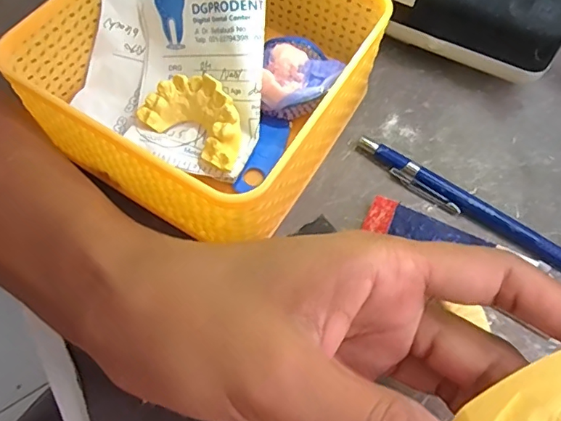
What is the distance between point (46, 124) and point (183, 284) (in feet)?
0.40

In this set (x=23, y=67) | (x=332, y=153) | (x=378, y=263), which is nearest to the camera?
(x=378, y=263)

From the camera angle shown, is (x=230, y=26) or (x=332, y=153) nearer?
(x=230, y=26)

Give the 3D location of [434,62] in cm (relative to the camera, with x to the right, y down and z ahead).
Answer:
(9.1, -8.8, 28.6)

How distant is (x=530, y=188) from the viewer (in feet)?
0.83

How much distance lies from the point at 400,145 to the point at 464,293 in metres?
0.12

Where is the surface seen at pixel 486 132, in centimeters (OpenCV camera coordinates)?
(11.1, -4.3, 26.6)

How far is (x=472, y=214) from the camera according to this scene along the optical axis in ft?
0.78

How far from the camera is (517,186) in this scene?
0.830ft

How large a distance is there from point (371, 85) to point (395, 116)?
2.4 cm

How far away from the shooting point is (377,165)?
255mm

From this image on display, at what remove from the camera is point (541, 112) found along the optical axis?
0.897ft

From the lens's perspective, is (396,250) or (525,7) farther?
(525,7)

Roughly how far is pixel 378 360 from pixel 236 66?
0.14 metres

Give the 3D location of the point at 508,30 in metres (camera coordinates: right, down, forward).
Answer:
(0.112, -0.089, 0.237)

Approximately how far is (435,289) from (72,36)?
0.20 m

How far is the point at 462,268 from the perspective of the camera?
0.16 meters

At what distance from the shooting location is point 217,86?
0.711 ft

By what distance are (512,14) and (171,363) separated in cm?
21.6

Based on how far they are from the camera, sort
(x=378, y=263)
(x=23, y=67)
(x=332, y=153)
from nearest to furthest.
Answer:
(x=378, y=263) < (x=23, y=67) < (x=332, y=153)

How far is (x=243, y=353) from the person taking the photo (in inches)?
5.26

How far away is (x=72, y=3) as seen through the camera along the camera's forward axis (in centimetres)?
21.8
